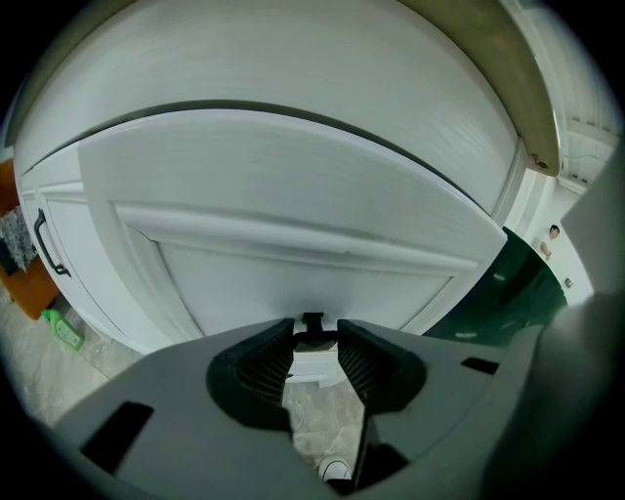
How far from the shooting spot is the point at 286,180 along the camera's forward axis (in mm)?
51

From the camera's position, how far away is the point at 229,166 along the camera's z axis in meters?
0.043

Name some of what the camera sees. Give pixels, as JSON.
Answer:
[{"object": "drawer", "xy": [293, 263]}]

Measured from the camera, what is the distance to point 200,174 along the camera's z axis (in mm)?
43

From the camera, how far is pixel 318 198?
57mm

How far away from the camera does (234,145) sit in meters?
0.039

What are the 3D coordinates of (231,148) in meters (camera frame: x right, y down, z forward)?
(-0.027, -0.033, 0.040)

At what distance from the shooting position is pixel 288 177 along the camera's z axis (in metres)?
0.050

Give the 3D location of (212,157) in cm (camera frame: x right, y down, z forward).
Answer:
(-3.5, -3.1, 4.0)

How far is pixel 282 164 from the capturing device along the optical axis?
4.7 centimetres

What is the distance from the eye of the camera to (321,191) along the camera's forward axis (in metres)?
0.055
